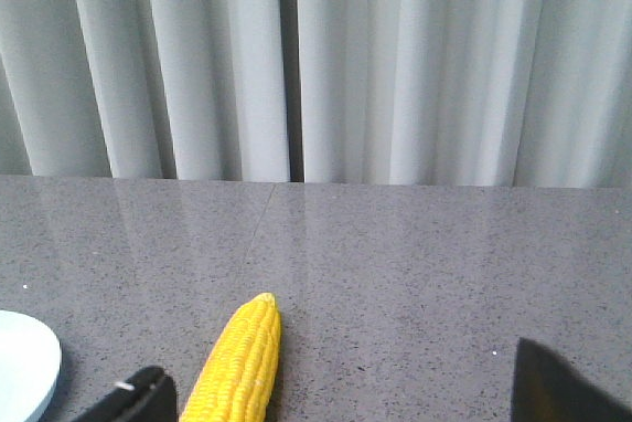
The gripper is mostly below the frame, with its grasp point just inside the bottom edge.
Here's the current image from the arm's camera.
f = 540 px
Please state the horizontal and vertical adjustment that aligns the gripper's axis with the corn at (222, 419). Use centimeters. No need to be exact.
7 centimeters left, 12 centimeters down
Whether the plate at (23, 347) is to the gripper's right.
no
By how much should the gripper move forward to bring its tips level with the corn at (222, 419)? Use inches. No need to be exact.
roughly 6 inches
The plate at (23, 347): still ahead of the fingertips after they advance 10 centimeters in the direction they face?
yes
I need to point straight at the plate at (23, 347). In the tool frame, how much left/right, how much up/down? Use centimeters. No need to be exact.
25 centimeters left, 14 centimeters down
